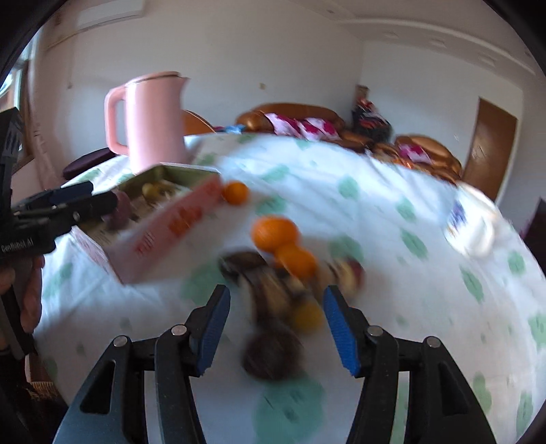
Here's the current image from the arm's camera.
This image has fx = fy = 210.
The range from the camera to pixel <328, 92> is 122.8 in.
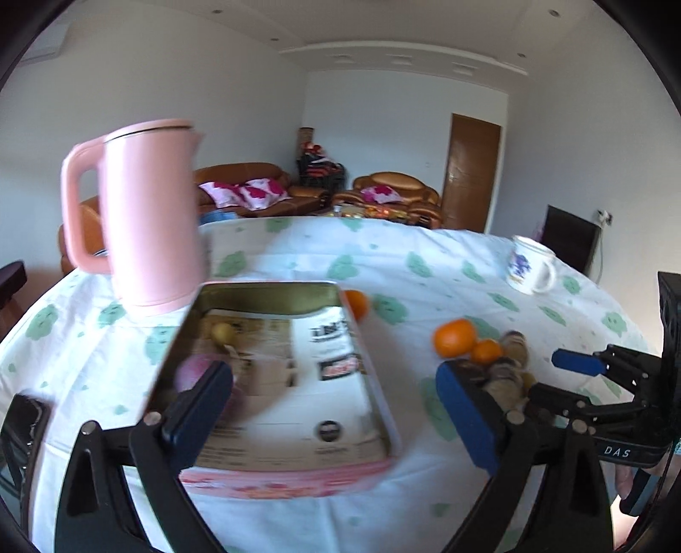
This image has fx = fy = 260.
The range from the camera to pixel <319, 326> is 10.8 in.
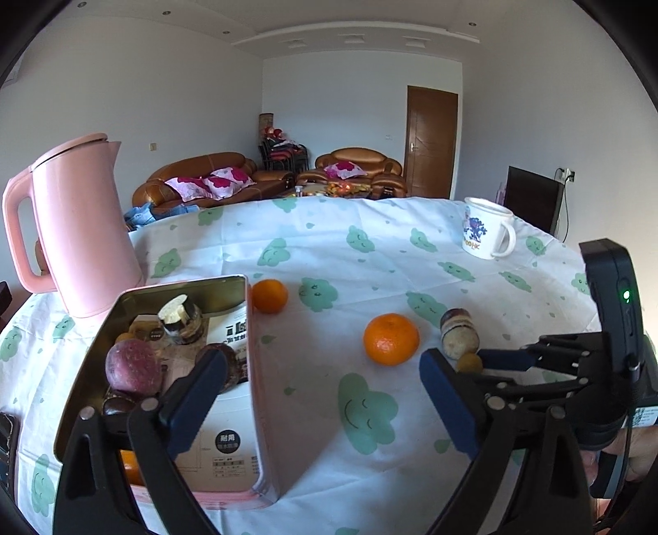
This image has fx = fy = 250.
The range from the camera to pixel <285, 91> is 140.6 in.
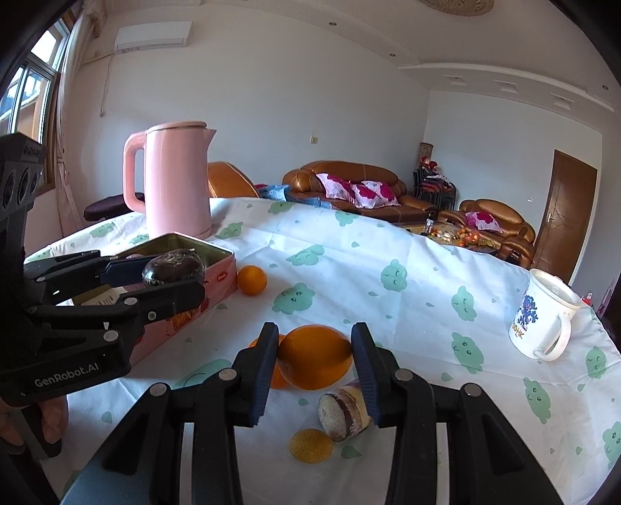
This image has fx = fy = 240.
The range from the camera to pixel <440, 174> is 148.2 in.
